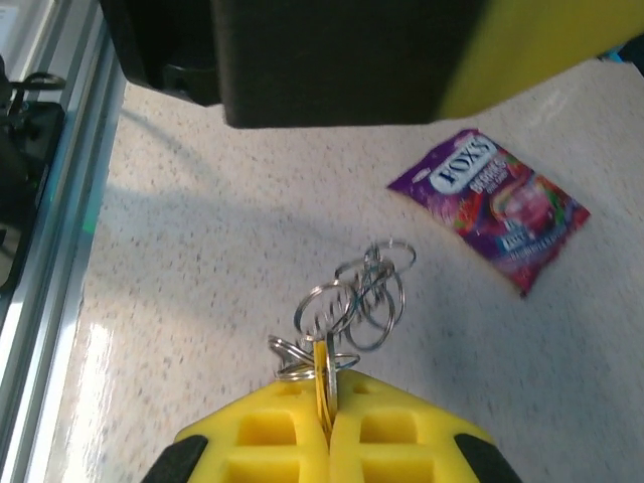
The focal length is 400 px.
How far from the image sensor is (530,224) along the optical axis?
36.4 cm

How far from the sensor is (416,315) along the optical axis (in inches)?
13.25

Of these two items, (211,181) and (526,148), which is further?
(526,148)

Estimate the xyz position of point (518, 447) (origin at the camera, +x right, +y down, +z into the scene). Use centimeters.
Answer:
(14.8, 15.3, 29.5)

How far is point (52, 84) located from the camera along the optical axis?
1.190 ft

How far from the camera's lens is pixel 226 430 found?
0.212 ft

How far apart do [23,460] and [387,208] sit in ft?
1.109

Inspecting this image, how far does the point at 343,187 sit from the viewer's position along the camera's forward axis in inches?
15.46

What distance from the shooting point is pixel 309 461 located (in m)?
0.056

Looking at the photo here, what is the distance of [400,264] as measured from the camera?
0.359 m

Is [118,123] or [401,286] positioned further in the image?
[118,123]

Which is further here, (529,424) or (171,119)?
(171,119)

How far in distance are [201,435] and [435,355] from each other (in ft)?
0.942

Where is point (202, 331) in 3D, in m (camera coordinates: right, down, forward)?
(-0.093, 0.066, 0.304)

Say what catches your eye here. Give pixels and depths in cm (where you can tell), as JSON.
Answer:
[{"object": "candy packet", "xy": [489, 205], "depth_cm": 37.0}, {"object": "keyring", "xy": [354, 292]}, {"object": "yellow key", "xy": [323, 364], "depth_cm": 8.1}, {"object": "table", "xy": [201, 252], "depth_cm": 33.6}]

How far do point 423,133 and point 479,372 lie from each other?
0.265 m

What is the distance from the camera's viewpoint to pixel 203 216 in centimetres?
35.3

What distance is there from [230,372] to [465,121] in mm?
386
